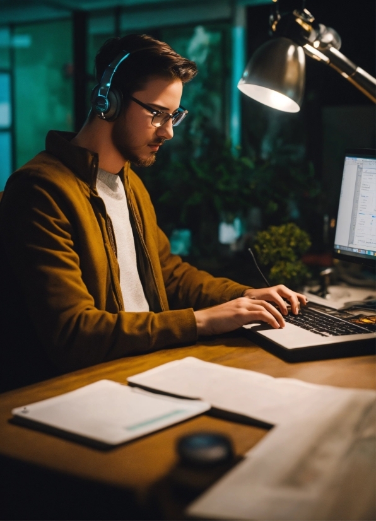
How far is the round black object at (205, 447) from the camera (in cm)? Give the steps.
Opposite edges: (176, 450), (233, 450)
True span ≈ 7.0 cm
Span in pixels = 233 − 176 = 57 px
Focal length ≈ 560 px
Distance from the camera = focal length × true span ÷ span in pixels = 560 × 7.0 ÷ 57 = 68.8 cm
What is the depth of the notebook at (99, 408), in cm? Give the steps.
Opposite edges: (12, 414), (209, 406)
True span ≈ 29.0 cm
Span in pixels = √((209 − 12)² + (414 − 406)²) = 197 px
Distance from the camera = focal length × true span ÷ span in pixels = 560 × 29.0 ÷ 197 = 82.4 cm
